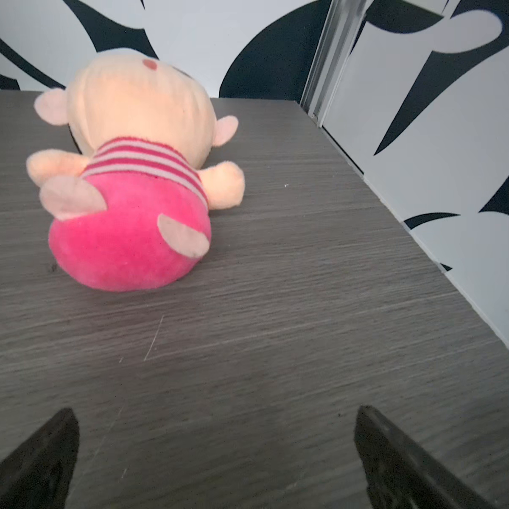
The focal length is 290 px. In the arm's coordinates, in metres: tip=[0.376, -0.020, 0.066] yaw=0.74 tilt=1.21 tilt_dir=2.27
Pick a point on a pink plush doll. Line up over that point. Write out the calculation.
Pink plush doll: pixel (133, 198)
Where the gripper would land: (205, 458)
Gap right in the image ≈ -0.043 m
Gap up in the image ≈ 0.094 m
Image right, in the arm's axes = (cos(yaw), sin(yaw)) = (cos(0.74), sin(0.74)) = (0.738, 0.674)
Image up, in the arm's axes = (-sin(yaw), cos(yaw)) = (-0.674, 0.738)
Move = gap right × image right + gap up × image up = -0.043 × (0.738, 0.674) + 0.094 × (-0.674, 0.738) = (-0.095, 0.040) m
Target = tip + move = (0.376, -0.020) + (-0.095, 0.040) = (0.281, 0.020) m
Length of the move = √((-0.095)² + 0.040²) = 0.103 m
Lined up already (within 0.02 m)? 0.103 ≥ 0.02, so no
